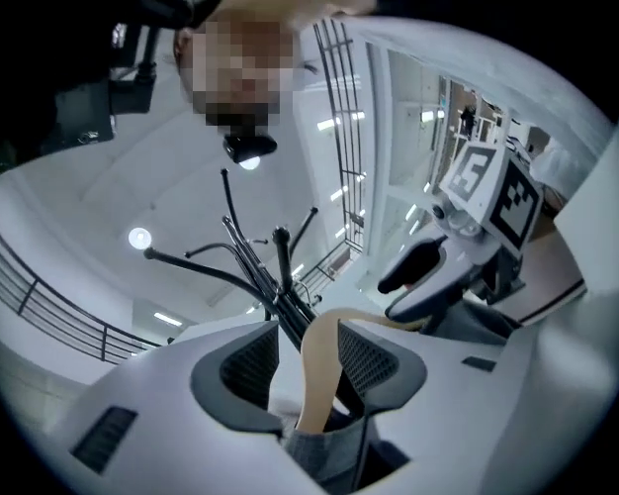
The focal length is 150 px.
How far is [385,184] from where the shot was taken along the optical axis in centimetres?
293.9

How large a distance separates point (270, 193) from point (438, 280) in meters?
5.117

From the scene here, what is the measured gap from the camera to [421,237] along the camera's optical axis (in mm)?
164

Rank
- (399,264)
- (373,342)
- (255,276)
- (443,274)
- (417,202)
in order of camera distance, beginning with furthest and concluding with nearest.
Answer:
1. (417,202)
2. (255,276)
3. (399,264)
4. (443,274)
5. (373,342)

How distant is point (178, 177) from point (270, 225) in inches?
127.80

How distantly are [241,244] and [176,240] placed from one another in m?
4.628

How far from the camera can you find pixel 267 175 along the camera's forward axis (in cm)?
430.1

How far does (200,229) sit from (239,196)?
4.930 feet

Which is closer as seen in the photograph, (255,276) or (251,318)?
(255,276)

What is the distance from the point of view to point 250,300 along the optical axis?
6291mm

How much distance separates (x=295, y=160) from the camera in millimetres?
4521

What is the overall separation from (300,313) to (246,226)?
16.710 feet

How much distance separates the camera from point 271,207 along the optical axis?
16.393 feet

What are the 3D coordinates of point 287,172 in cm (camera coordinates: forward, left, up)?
(461.2, 73.2, 246.9)

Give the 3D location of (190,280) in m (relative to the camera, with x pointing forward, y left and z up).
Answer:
(4.055, 3.889, -1.067)

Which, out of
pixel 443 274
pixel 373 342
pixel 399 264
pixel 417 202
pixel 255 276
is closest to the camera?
pixel 373 342

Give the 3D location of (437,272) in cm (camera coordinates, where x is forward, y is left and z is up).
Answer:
(11.2, -11.8, -2.3)

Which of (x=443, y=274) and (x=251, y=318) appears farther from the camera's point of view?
(x=251, y=318)

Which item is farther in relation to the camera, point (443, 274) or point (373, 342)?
point (443, 274)

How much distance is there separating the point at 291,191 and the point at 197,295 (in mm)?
4986

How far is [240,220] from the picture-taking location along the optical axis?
178.86 inches

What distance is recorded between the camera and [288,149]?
164.80 inches

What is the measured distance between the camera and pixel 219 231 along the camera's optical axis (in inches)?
164.58
